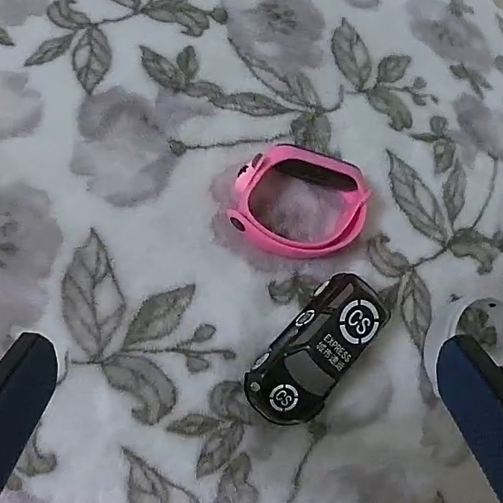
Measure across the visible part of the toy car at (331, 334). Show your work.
Physical span ~ 6.9 cm
Opposite edges: (262, 416), (371, 288)
Apparent span = sqrt((371 - 262)**2 + (416 - 288)**2) = 168 px
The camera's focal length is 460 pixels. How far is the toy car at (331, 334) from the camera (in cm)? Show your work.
Distance from the camera = focal length * physical span / apparent span = 460 * 6.9 / 168 = 18.9 cm
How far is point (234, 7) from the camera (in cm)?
24.8
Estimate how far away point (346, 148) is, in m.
0.24
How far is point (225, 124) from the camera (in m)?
0.22
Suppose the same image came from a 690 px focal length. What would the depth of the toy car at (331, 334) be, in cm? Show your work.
Distance from the camera = focal length * physical span / apparent span = 690 * 6.9 / 168 = 28.3 cm
